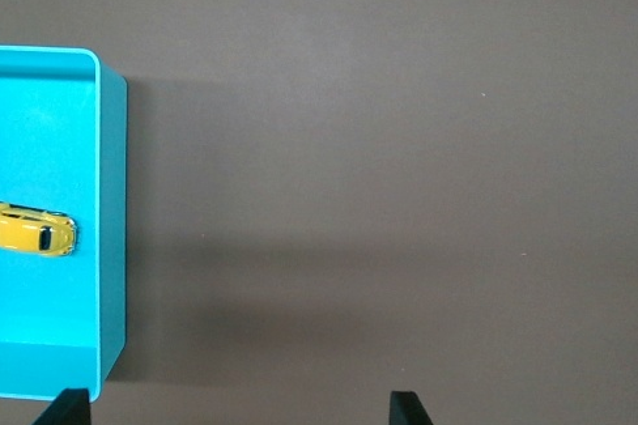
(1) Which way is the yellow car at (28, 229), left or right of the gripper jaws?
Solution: left
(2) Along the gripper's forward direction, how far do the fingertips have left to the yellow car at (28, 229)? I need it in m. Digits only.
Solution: 0.351
